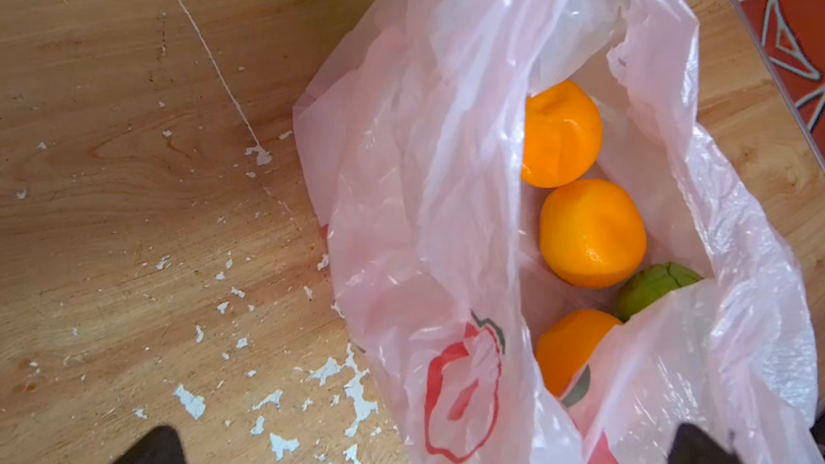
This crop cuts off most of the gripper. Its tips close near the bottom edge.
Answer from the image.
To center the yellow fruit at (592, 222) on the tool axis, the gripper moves 121 mm to the right and 92 mm down.
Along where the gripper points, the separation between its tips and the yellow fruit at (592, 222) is 225 mm.
